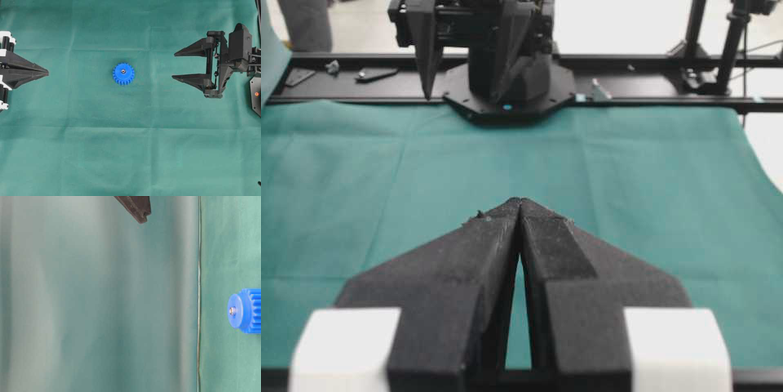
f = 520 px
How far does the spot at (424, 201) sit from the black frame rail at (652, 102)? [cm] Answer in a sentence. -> The actual distance between the black frame rail at (652, 102) and the spot at (424, 201) is close to 36.4 centimetres.
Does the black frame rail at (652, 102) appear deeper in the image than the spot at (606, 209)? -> Yes.
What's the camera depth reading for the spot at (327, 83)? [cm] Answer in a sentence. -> In camera coordinates, the spot at (327, 83) has a depth of 76.9 centimetres.
